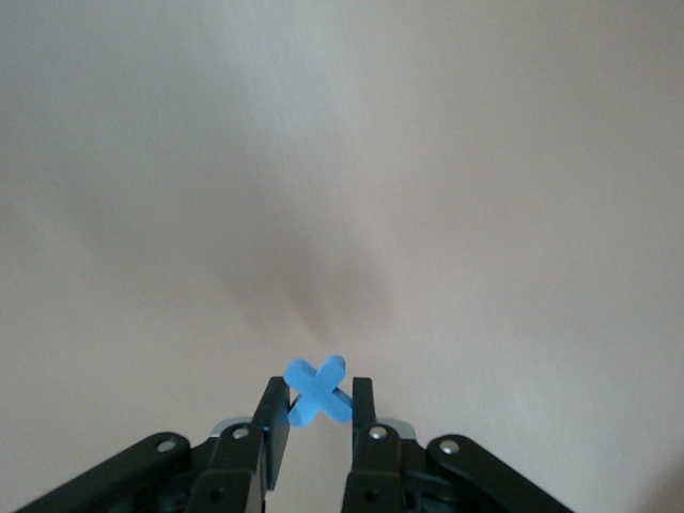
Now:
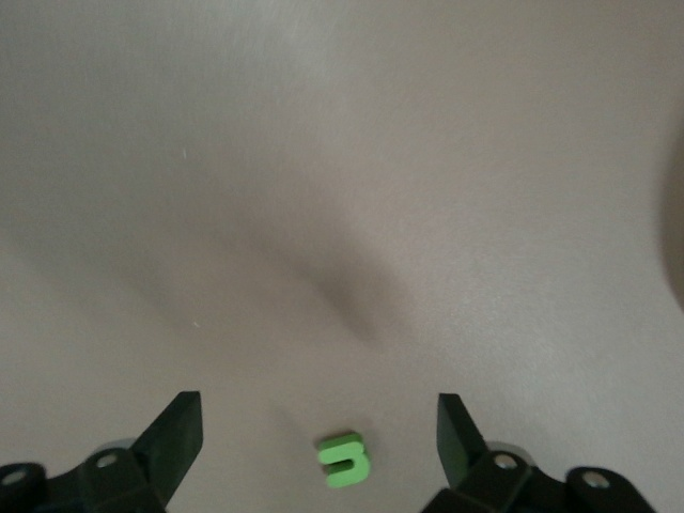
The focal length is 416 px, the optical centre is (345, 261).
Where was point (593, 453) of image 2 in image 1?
out of view
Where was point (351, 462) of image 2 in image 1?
out of view
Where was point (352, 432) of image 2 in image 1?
out of view
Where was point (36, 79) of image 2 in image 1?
[87, 379]
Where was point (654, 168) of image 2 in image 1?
out of view
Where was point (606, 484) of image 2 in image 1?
on the gripper
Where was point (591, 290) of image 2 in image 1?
out of view
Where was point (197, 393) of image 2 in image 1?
on the gripper
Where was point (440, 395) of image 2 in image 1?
on the gripper
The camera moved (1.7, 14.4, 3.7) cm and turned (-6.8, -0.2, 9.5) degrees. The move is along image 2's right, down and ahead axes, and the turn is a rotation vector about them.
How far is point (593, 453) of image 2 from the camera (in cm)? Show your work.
In image 1: out of view, so can't triangulate
Estimated depth ≈ 21.5 cm
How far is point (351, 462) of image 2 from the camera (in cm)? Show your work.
In image 1: out of view, so can't triangulate
Estimated depth ≈ 21.5 cm
